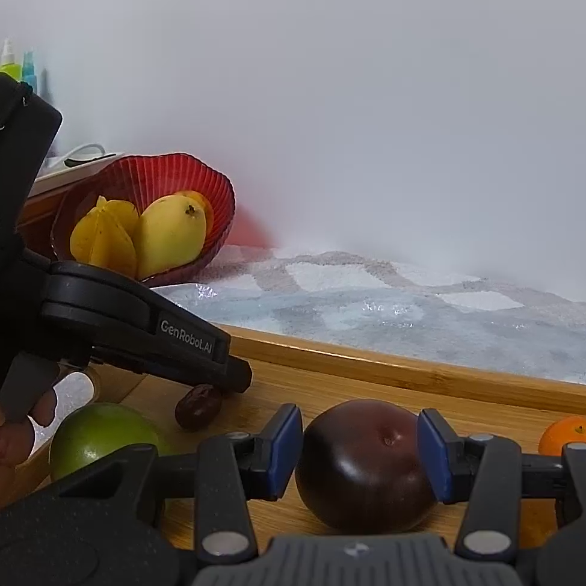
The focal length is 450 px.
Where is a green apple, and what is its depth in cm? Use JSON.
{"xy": [91, 432], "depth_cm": 15.5}
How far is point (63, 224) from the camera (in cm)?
43.4
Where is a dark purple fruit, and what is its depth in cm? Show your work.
Location: (198, 407)
Edges: (186, 394), (212, 420)
Size in pixels = √((212 - 186)² + (420 - 394)²) = 37 px
Physical size ≈ 2.0 cm
Depth = focal length · physical size / size in pixels = 450 · 2.0 / 37 = 24.3 cm
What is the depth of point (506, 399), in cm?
26.6
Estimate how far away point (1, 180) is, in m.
0.112
